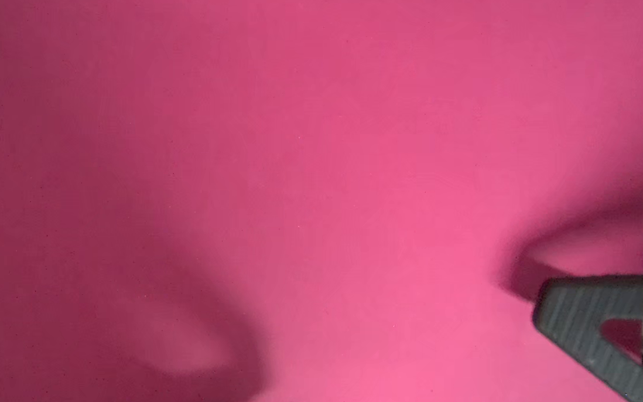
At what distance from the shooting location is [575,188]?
5.92 inches

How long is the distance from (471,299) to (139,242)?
10.5 centimetres

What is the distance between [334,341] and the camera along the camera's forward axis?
109mm

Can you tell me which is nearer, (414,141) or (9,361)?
(9,361)

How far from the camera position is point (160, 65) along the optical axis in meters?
0.07

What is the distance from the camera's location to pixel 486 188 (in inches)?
5.18

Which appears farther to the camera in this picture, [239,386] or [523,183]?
[523,183]

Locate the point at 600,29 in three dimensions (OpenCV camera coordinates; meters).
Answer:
(0.084, -0.050, 0.146)

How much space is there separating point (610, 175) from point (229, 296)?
139 millimetres

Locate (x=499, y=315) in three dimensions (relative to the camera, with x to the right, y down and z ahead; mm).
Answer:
(57, 36, 145)

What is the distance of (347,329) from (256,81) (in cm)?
6.6

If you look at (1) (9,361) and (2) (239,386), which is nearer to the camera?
(1) (9,361)

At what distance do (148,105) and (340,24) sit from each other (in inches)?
1.92

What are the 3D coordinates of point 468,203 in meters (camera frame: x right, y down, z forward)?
(0.042, 0.001, 0.129)

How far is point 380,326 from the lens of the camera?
117 mm

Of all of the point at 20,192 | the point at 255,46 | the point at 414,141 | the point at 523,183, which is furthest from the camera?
the point at 523,183

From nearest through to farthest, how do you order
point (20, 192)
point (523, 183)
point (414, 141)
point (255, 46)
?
point (20, 192) → point (255, 46) → point (414, 141) → point (523, 183)

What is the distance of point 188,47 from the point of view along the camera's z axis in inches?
3.00

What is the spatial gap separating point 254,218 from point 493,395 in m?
0.11

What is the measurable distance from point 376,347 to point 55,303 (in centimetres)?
8.6

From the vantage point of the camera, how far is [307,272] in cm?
10.0

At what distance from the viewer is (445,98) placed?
0.385ft

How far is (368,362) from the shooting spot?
117mm
